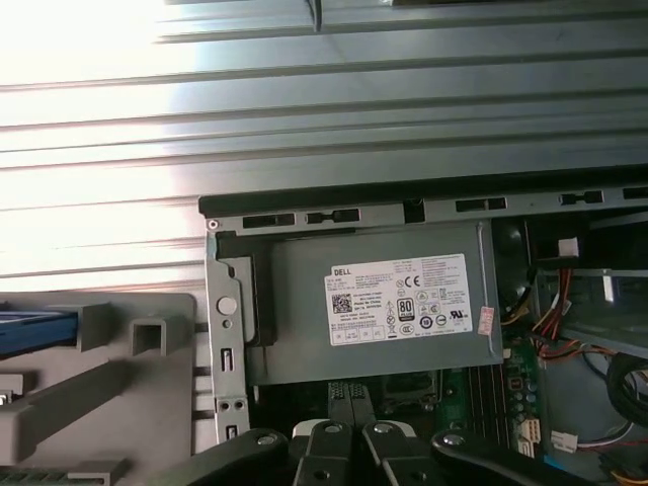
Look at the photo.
1. What's the z-distance of the rail @ (35, 328) from the camera, in millimetres? Format: JSON
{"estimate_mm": 280}
2. What's the depth of pixel (428, 326) in this frame, in millimetres? Format: JSON
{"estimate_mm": 216}
3. Please estimate how far the grey fixture @ (123, 376) lies from the rail @ (35, 328). Use millimetres. Format: JSON
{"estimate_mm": 102}
4. How far is it from pixel (23, 81) over to pixel (125, 151), in millimetres? Format: JSON
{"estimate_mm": 120}
5. Next: pixel (524, 168) or pixel (343, 444), which is closer to the camera? Format: JSON
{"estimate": "pixel (343, 444)"}
6. Taking depth into account, what's the distance between pixel (87, 162) and pixel (428, 326), in millimetres? Format: JSON
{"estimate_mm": 348}
